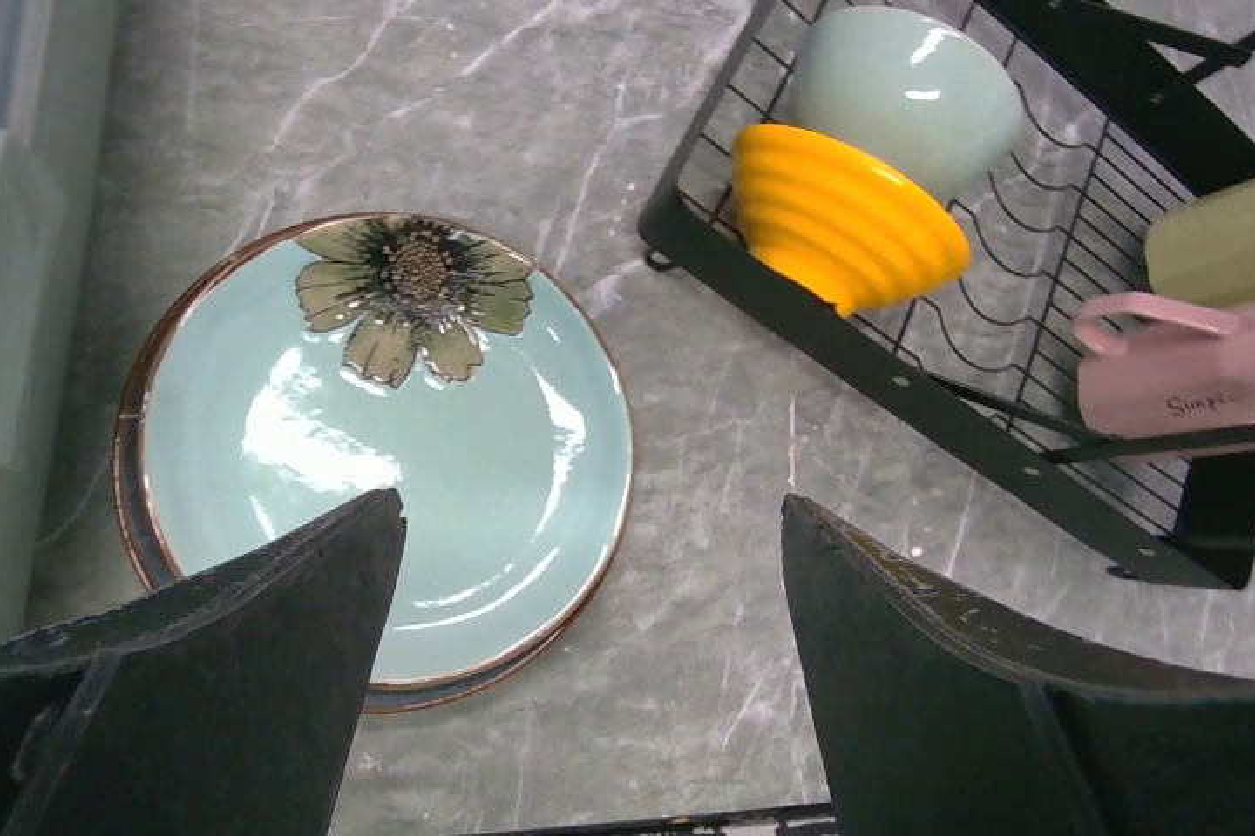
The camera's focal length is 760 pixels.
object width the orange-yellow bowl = 6.2 cm.
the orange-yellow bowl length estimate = 11.0 cm.
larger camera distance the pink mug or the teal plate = The pink mug.
